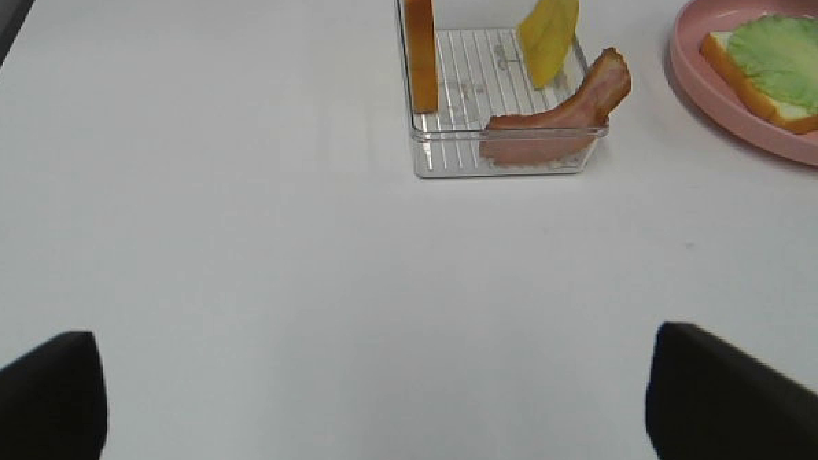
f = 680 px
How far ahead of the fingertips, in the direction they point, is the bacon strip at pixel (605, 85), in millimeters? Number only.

344

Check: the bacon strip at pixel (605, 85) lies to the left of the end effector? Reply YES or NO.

NO

